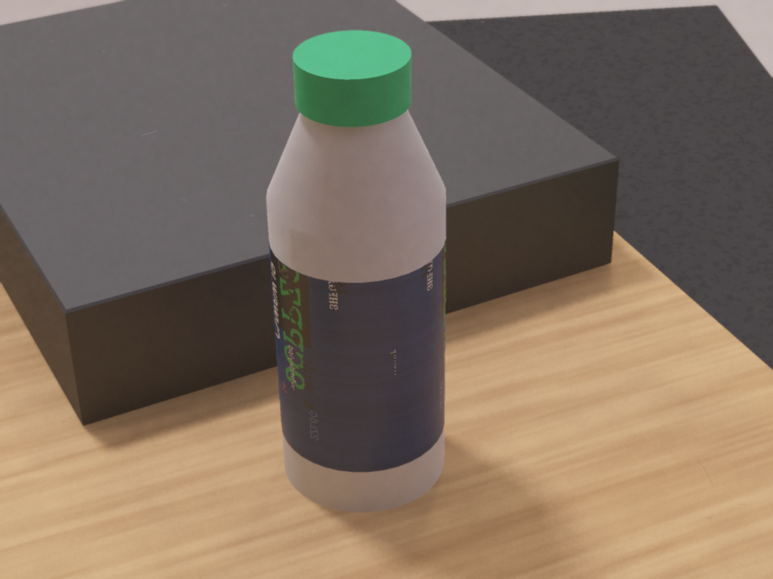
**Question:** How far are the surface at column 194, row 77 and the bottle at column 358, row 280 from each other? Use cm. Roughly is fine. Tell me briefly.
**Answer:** roughly 22 cm

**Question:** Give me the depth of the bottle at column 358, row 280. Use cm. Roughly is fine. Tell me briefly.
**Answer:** Estimated at 39 cm.

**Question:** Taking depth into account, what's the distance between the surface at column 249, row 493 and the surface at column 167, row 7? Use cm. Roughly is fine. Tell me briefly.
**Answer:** Around 27 cm.

